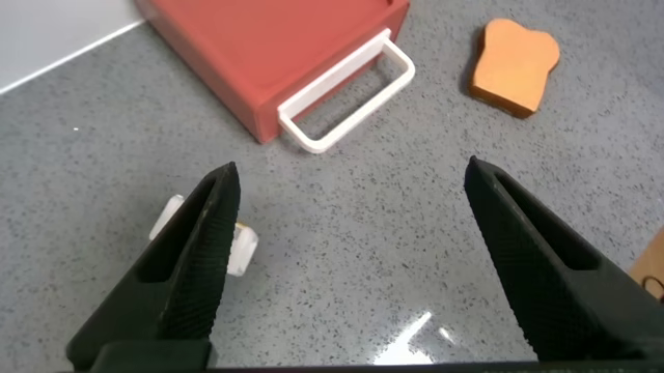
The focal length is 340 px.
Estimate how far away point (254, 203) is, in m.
0.33
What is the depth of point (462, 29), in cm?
42.7
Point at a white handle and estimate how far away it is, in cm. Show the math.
Position in the image: (379, 45)
Opposite edges: (329, 70), (365, 118)
Span in the image = √((365 − 329)² + (118 − 70)²) = 60 px
Actual span ≈ 5.8 cm
Depth = focal length × actual span / span in the image = 340 × 5.8 / 60 = 32.9 cm
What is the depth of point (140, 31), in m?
0.39
